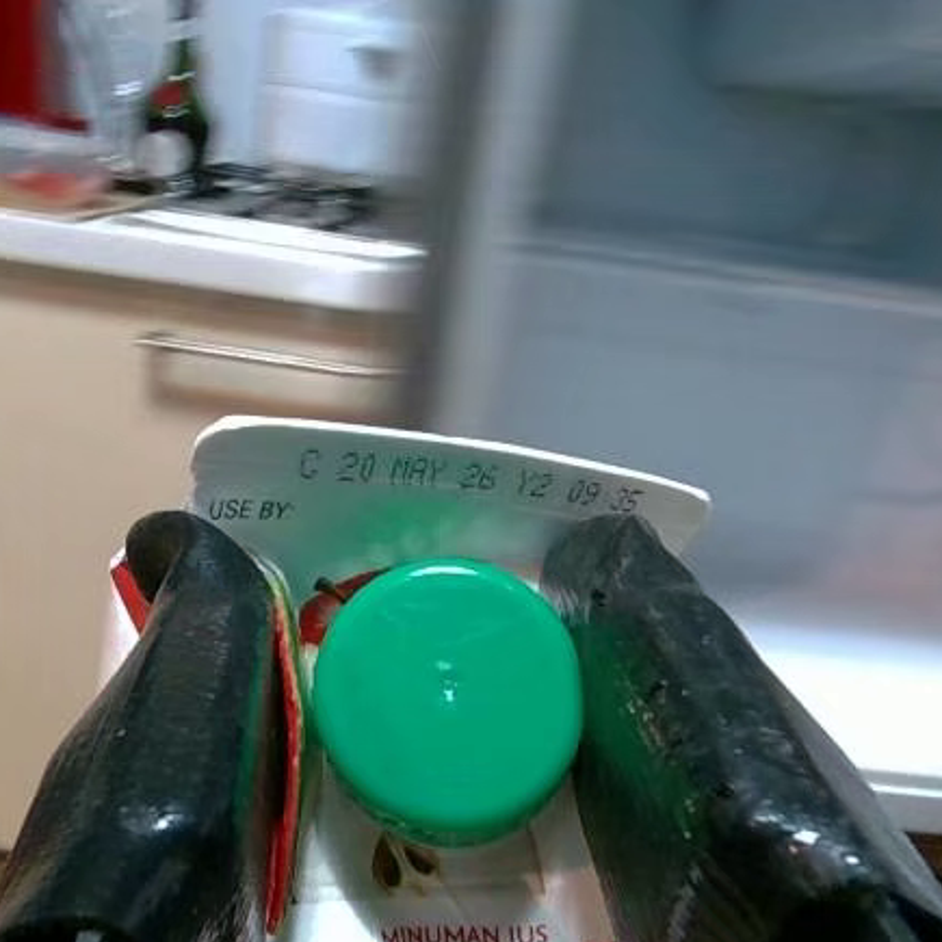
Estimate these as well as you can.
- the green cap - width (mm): 25
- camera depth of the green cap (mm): 81
